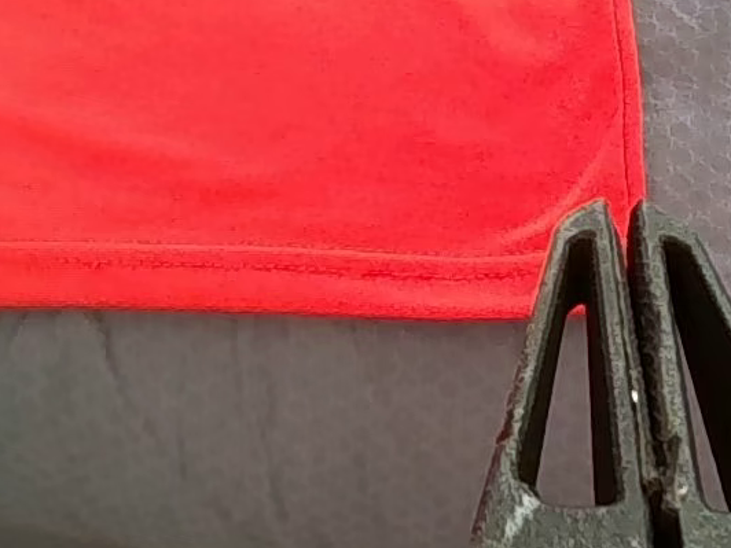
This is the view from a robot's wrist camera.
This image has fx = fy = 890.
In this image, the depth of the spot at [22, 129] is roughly 10.5 in.
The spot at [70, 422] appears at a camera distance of 10.6 in.
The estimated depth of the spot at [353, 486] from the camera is 10.0 in.
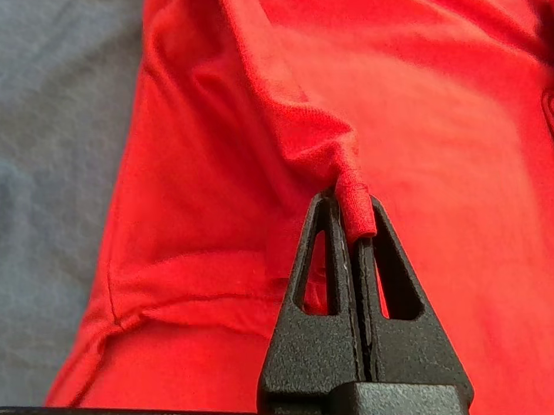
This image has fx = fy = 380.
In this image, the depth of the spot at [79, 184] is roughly 5.8 in.
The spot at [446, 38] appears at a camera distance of 9.1 in.
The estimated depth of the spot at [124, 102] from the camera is 6.5 in.
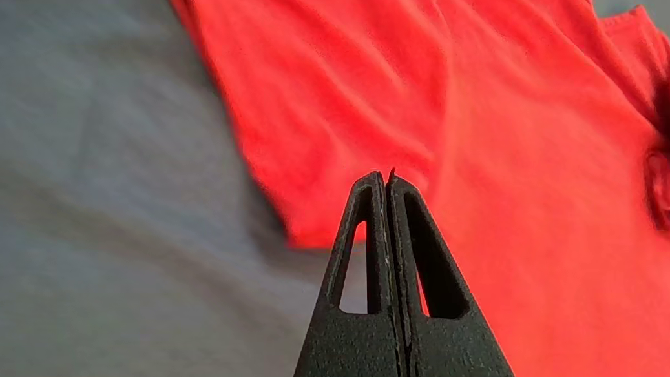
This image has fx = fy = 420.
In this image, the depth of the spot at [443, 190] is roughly 9.1 in.
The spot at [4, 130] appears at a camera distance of 5.7 in.
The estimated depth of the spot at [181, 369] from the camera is 6.0 in.
